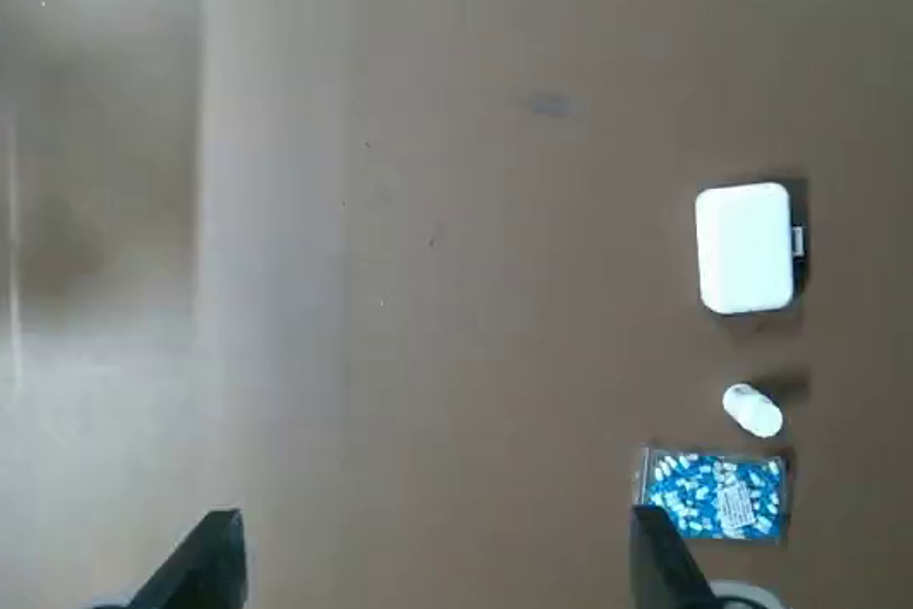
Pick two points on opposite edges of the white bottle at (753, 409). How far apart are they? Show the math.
Actual span ≈ 5.6 cm
Endpoints: (731, 388), (776, 432)
Apparent span = sqrt((776 - 731)^2 + (432 - 388)^2) = 63 px
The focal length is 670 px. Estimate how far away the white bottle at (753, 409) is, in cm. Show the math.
Depth = focal length * actual span / apparent span = 670 * 5.6 / 63 = 59.6 cm
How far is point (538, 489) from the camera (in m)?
0.620
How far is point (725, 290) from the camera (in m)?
0.566
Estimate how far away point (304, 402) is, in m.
0.609
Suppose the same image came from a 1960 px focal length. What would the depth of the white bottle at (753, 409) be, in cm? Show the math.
Depth = focal length * actual span / apparent span = 1960 * 5.6 / 63 = 174.2 cm
